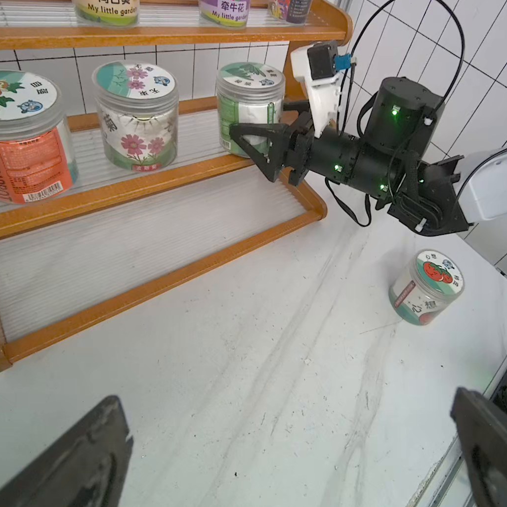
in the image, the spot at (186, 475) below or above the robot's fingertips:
below
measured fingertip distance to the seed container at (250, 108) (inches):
12.7
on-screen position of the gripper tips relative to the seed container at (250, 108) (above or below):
below
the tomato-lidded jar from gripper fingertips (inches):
17.5
